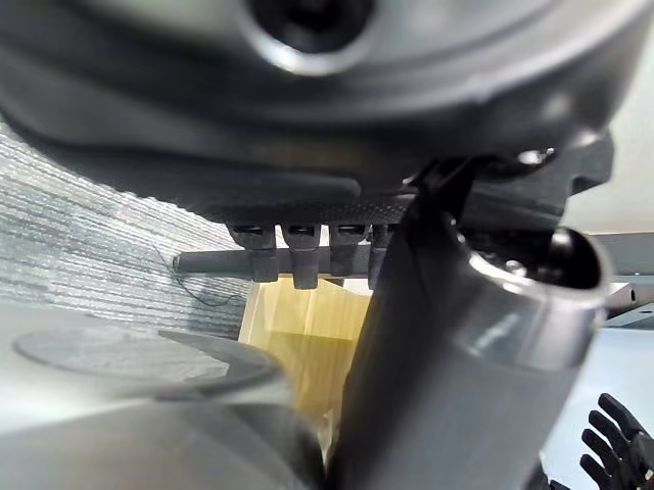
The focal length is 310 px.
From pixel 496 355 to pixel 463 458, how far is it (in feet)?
0.082

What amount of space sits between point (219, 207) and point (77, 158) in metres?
0.028

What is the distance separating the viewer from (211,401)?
0.464ft

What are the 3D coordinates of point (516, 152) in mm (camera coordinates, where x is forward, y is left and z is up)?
(67, -38, 23)

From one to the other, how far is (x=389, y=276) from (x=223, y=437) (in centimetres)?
9.6

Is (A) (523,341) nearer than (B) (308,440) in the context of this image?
Yes

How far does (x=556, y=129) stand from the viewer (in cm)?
6.1

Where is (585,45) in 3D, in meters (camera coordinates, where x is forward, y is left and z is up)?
(0.052, -0.041, 0.036)

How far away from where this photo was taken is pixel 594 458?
1.249ft

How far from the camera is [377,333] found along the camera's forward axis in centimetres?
8.2

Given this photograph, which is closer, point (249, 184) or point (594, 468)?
point (249, 184)

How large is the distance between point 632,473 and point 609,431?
0.163 ft

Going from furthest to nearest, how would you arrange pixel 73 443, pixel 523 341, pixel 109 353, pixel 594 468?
pixel 594 468 > pixel 109 353 > pixel 73 443 > pixel 523 341

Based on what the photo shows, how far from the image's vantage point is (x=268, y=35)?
0.043 metres

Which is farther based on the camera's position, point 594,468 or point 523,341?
point 594,468

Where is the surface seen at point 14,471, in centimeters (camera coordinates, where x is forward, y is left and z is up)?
(9.5, 10.4, -6.8)

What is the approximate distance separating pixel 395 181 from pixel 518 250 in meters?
0.036

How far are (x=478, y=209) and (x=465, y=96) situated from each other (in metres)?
0.028

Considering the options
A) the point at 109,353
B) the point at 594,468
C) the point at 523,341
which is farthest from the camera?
the point at 594,468

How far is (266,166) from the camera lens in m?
0.059

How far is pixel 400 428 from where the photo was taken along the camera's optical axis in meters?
0.072

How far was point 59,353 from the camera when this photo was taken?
0.176 metres

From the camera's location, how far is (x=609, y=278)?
7.6 centimetres
